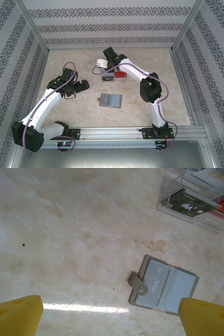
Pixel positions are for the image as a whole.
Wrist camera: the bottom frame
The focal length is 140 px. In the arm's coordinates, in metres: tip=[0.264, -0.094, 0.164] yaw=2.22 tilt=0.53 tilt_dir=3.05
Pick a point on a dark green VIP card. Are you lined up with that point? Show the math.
Dark green VIP card: pixel (188, 202)
Going straight down, the gripper lands at: (77, 267)
Gap right in the image: about 0.199 m
Gap up in the image: about 0.116 m
Image right, in the arm's axes = (cos(yaw), sin(yaw)) = (cos(2.22), sin(2.22)) = (-0.605, 0.797)
Image up, in the arm's axes = (-sin(yaw), cos(yaw)) = (-0.797, -0.605)
Move = gap right * image right + gap up * image up = 0.199 * (-0.605, 0.797) + 0.116 * (-0.797, -0.605) = (-0.213, 0.088) m
New position = tip + move = (0.264, -0.094) + (-0.213, 0.088) = (0.051, -0.006) m
Length of the move = sqrt((-0.213)^2 + 0.088^2) = 0.230 m
Lined up (within 0.02 m)? 0.230 >= 0.02, so no
